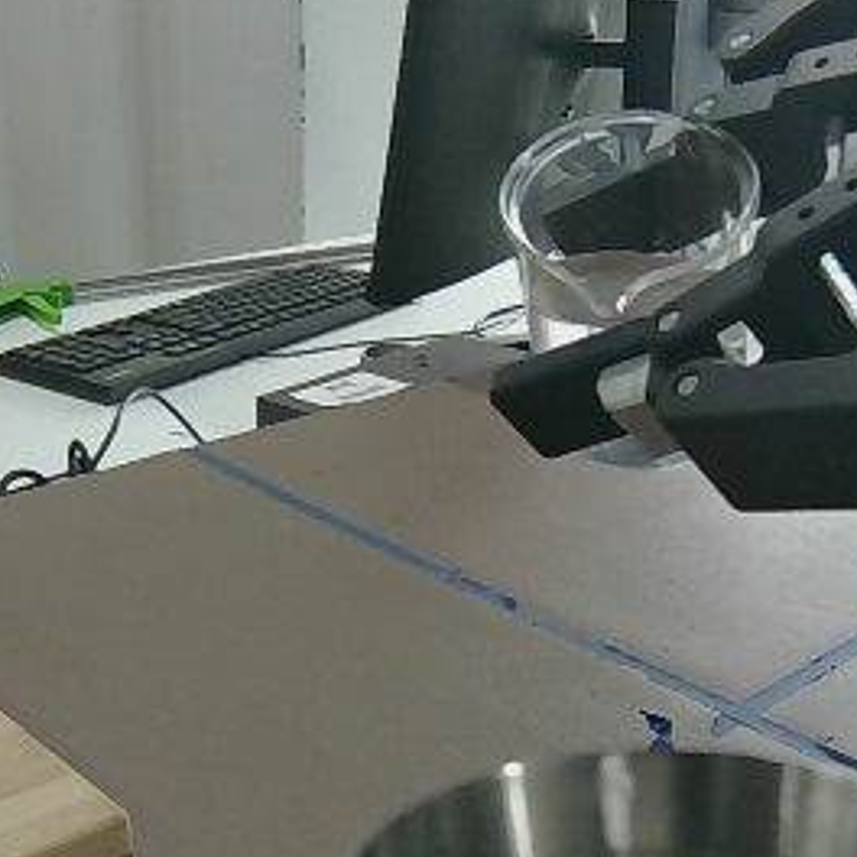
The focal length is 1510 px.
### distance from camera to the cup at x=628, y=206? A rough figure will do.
281 mm.

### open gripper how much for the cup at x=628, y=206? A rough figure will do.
47 mm.

